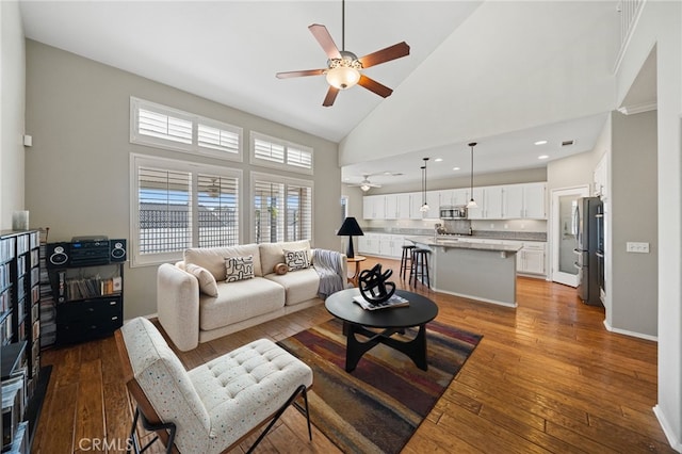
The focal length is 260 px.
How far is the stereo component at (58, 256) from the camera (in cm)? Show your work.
Edges: (57, 242), (57, 268)
Real span ≈ 26.1 cm
Span in the image = 268 - 242 = 26 px
Depth = focal length × real span / span in the image = 260 × 26.1 / 26 = 261.0 cm
